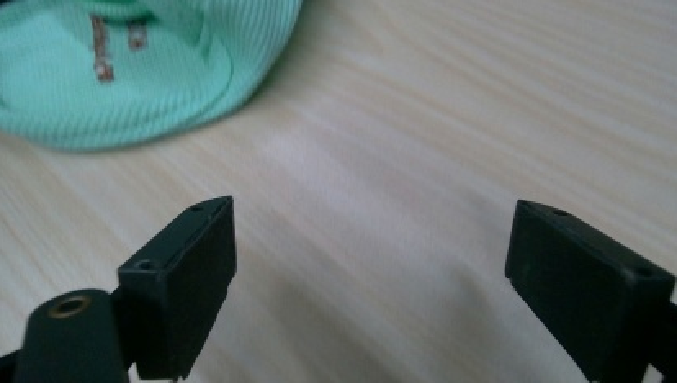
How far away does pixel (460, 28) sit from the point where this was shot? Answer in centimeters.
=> 16.9 cm
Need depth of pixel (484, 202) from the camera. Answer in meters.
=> 0.128 m
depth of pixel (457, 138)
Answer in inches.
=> 5.5 in
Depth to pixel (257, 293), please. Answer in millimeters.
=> 115 mm
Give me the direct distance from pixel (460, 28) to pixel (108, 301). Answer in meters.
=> 0.176 m
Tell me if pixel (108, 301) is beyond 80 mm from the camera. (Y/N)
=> N
